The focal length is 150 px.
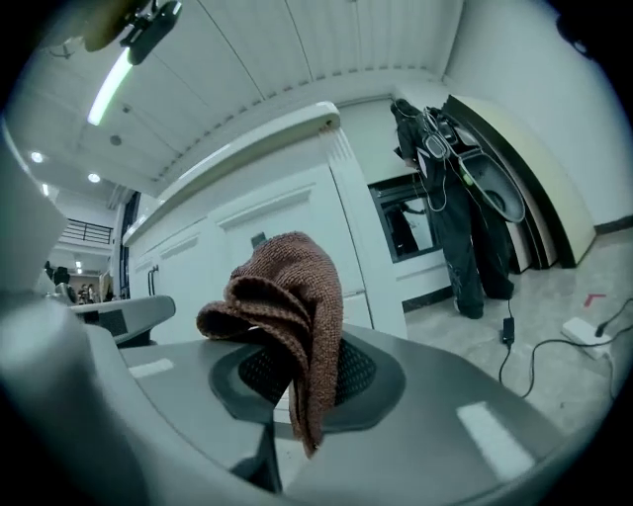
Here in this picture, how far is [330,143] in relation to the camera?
261 millimetres

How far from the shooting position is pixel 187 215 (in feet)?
1.073

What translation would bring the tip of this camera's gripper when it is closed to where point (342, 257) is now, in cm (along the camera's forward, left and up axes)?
(12.8, -4.8, 3.8)

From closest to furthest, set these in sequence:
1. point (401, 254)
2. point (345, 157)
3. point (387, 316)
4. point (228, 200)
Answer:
point (387, 316), point (345, 157), point (228, 200), point (401, 254)

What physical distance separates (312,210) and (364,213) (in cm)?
8.9

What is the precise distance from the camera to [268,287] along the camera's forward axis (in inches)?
2.73

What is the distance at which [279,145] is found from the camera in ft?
0.921

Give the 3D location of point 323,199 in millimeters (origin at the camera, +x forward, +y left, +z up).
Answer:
(250, -12, 84)

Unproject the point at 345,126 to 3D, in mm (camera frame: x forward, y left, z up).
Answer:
(1537, -356, 1521)

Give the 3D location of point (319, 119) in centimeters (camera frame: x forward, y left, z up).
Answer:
(24.1, -0.6, 25.5)

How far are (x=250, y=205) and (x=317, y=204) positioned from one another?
133mm

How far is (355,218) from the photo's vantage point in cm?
23.7

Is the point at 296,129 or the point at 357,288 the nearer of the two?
the point at 357,288

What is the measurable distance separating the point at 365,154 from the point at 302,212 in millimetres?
1639

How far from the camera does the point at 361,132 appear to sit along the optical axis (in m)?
1.485

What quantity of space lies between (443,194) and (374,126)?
1.350 meters

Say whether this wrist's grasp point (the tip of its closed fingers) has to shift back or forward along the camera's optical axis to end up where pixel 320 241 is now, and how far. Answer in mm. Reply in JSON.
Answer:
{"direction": "forward", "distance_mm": 138}

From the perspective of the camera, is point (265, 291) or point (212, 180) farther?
point (212, 180)

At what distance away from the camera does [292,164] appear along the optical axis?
273 millimetres

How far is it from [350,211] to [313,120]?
202mm

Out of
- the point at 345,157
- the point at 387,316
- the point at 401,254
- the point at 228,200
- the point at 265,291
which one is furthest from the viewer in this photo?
the point at 401,254

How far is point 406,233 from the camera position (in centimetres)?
138.6

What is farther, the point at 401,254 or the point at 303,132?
the point at 401,254

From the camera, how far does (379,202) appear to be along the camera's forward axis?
146.8cm

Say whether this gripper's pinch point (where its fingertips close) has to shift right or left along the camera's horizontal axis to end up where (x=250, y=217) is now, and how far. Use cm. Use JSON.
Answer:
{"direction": "left", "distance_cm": 12.3}

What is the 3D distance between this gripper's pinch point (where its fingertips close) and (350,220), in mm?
175

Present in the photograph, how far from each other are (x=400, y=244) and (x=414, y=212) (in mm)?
389
